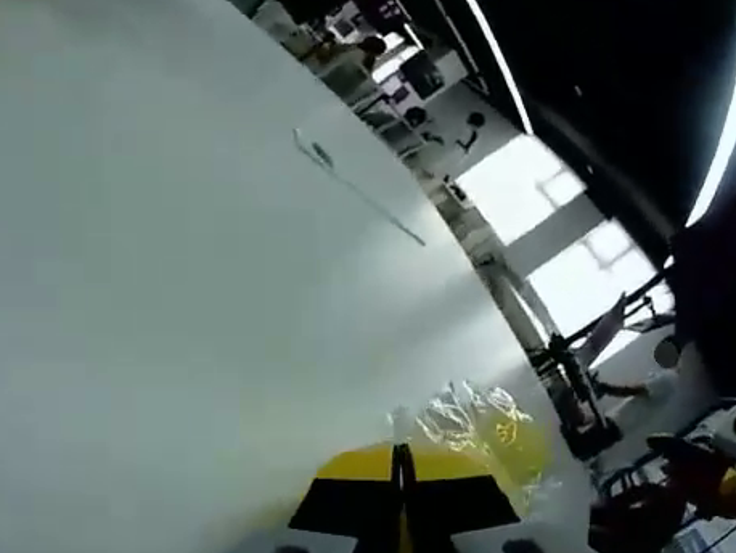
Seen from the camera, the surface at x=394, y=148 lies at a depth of 321.1 cm.
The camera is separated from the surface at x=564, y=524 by 29.2 cm.
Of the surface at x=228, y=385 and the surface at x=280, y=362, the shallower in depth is the surface at x=228, y=385.
